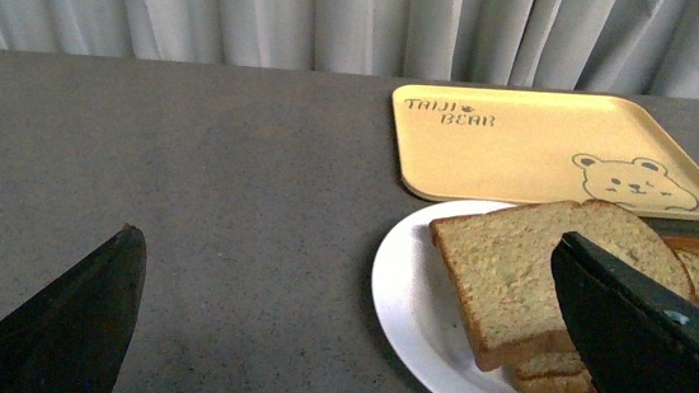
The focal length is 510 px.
(1) The plate at pixel column 408, row 298: lateral and vertical shift needed to align the TCP?
Solution: 6.9 centimeters to the right, 20.9 centimeters down.
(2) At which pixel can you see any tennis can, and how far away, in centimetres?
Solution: Not found.
